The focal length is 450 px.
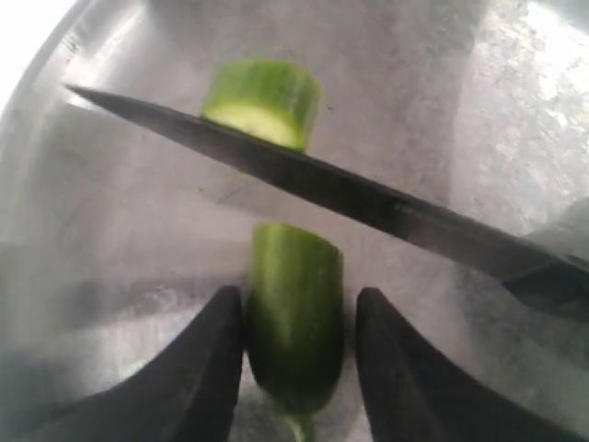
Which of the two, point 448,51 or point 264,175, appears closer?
point 264,175

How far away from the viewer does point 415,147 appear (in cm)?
14.6

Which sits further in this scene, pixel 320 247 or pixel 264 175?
pixel 264 175

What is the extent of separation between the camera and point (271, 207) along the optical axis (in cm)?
13.3

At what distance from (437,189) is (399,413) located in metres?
0.08

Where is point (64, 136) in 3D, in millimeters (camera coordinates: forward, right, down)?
(123, -61, -17)

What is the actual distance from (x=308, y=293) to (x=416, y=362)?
0.101 feet

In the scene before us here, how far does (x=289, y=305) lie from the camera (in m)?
0.10

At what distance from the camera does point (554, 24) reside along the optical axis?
0.541 ft

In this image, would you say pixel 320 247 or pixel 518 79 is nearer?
pixel 320 247

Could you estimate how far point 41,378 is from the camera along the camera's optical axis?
0.11 m

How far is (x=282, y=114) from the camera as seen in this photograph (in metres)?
0.12

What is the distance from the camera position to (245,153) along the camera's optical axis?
0.406ft

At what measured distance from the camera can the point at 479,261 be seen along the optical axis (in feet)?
0.44

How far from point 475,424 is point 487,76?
12.6 centimetres

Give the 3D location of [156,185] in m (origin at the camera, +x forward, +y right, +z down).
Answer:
(0.128, -0.039, -0.004)

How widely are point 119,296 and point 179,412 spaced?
62mm
